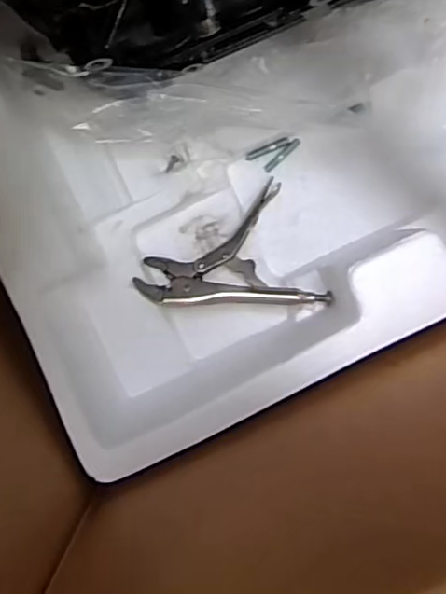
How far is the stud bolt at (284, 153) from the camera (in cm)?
59.4
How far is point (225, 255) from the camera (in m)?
0.55
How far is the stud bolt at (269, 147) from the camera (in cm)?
59.4
